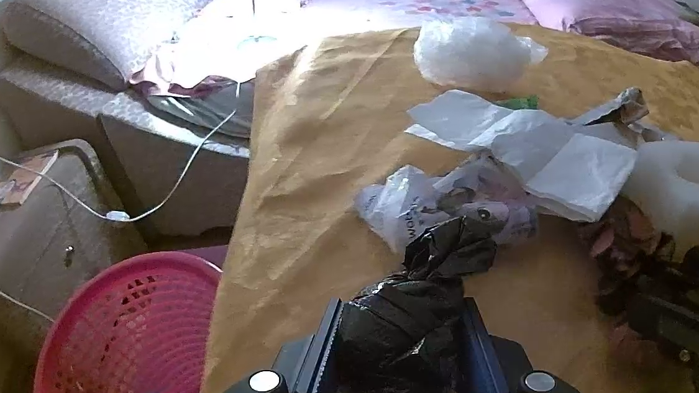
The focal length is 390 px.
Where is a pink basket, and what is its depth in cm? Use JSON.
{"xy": [131, 332], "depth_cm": 27.2}
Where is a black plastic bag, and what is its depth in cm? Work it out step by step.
Position in the image: (397, 346)
Opposite edges: (339, 324), (457, 339)
Size in pixels = sqrt((457 - 339)**2 + (339 - 324)**2) = 119 px
True size ~ 3.2 cm
Distance = focal length * true size / size in pixels = 390 * 3.2 / 119 = 10.5 cm
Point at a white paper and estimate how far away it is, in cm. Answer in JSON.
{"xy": [576, 172], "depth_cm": 19.3}
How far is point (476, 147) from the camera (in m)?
0.199
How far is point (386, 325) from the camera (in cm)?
10.1
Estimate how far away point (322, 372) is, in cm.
8.3
